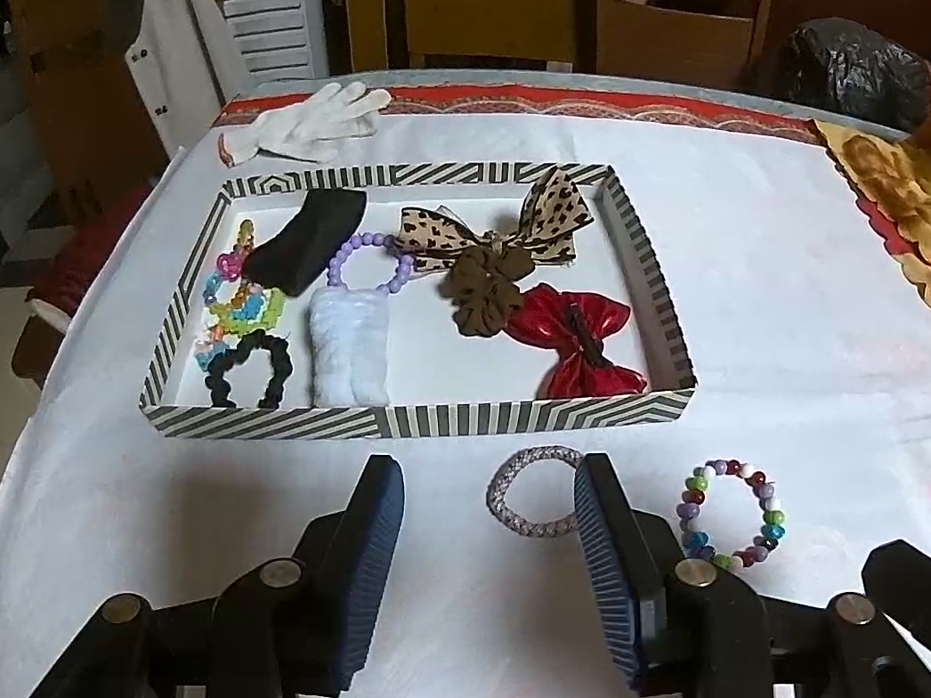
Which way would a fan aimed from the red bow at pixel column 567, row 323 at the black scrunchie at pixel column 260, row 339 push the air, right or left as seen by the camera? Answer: left
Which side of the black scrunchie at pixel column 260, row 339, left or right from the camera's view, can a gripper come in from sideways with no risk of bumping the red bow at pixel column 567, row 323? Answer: left
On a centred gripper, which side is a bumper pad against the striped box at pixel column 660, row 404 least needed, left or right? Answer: left
